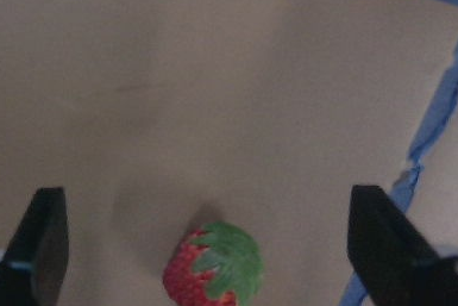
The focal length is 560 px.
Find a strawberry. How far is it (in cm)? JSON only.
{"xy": [212, 275], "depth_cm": 18.5}
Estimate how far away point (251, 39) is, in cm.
18.5
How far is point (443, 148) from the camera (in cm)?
20.3
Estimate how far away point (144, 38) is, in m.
0.18
